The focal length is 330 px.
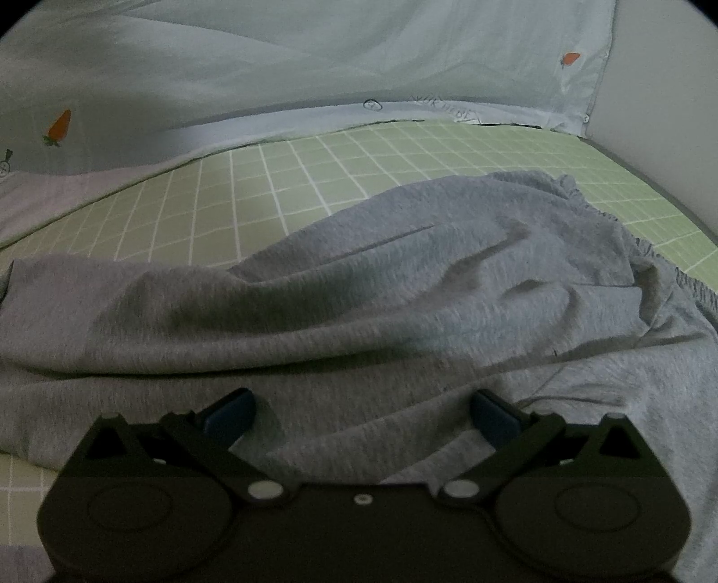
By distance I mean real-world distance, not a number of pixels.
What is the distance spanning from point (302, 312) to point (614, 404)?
0.535 ft

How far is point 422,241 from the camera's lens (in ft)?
0.660

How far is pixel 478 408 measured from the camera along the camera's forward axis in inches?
4.62

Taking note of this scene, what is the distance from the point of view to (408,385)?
14.7 centimetres

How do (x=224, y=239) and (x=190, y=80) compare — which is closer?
(x=224, y=239)

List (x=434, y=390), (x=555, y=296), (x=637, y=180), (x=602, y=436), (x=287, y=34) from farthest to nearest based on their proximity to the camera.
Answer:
(x=637, y=180) > (x=287, y=34) > (x=555, y=296) > (x=434, y=390) > (x=602, y=436)

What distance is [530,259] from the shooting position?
0.204 metres

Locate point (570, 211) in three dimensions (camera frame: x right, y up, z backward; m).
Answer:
(0.183, 0.088, -0.254)

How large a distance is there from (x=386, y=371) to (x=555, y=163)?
0.398 metres

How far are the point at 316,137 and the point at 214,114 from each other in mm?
134

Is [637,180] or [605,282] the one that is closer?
[605,282]

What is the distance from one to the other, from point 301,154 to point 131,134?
22.6 cm

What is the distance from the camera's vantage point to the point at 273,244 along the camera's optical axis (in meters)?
0.213

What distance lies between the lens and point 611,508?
0.040 metres

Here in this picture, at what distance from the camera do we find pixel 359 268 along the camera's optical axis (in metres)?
0.180

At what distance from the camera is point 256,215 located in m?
0.247

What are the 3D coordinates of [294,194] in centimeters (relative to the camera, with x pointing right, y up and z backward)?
(-6.4, 9.8, -26.9)
